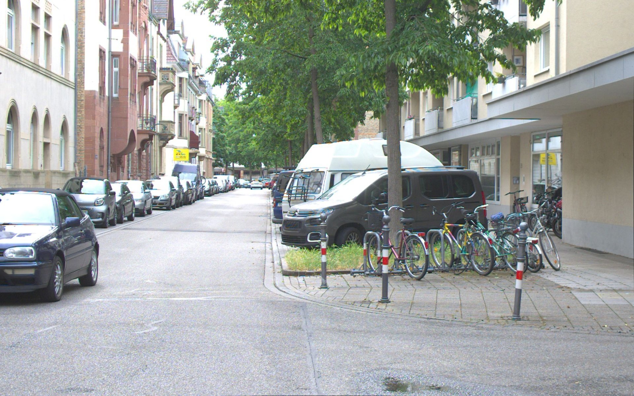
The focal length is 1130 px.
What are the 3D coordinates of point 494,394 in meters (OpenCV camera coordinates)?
(1.24, 1.37, 7.80)

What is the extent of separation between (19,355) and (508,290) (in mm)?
7776

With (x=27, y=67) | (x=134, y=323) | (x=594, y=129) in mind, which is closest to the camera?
(x=134, y=323)

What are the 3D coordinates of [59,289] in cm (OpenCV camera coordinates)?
(-314, 117, 1392)

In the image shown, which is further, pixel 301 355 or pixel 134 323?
pixel 134 323

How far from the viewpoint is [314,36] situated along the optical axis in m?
45.5

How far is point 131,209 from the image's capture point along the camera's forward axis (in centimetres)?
3867

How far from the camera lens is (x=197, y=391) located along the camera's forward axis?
7.62 metres

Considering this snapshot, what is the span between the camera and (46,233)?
14.0 meters

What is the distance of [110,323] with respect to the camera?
1149 centimetres

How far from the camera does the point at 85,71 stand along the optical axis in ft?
156

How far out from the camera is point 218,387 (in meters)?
7.86

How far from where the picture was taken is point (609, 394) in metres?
7.88

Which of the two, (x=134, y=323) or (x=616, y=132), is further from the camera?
(x=616, y=132)

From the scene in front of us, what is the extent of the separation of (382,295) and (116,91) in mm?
44040

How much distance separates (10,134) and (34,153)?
3.42 metres

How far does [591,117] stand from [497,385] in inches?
687

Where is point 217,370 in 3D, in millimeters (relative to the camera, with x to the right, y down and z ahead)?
(-733, 1315, 8468)

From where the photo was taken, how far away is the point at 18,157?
121ft

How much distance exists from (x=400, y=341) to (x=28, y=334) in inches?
137

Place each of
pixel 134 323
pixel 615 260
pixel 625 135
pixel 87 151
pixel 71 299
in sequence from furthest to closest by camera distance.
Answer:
pixel 87 151
pixel 625 135
pixel 615 260
pixel 71 299
pixel 134 323

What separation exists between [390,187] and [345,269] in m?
4.97

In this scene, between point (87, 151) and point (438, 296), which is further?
point (87, 151)
